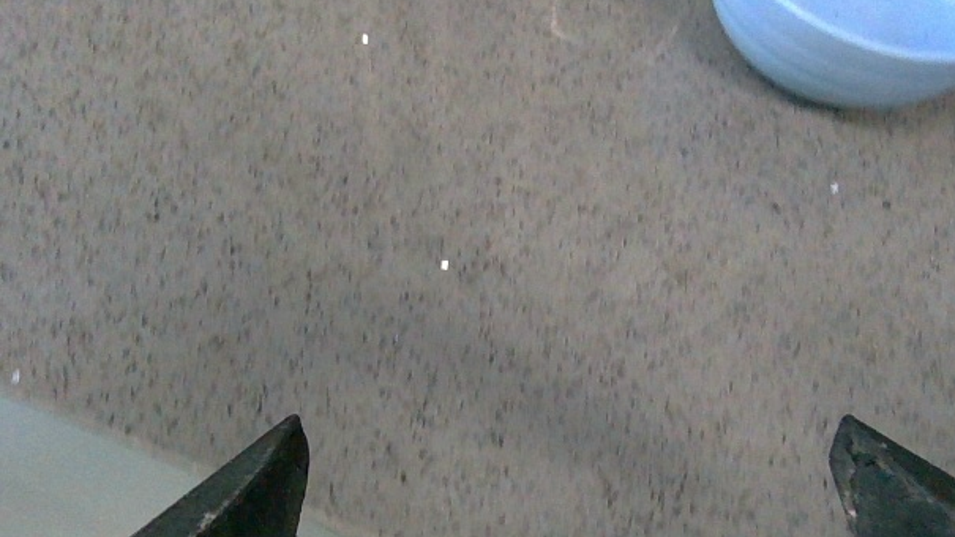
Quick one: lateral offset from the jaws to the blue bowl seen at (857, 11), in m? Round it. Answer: 0.16 m to the right, more or less.
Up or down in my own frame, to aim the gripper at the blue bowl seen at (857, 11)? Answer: Move the gripper up.
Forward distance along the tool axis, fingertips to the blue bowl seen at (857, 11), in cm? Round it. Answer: Looks like 25 cm.
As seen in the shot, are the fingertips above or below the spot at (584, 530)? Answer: In the shot, the fingertips are above the spot at (584, 530).
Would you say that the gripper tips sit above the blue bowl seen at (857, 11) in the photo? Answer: No.
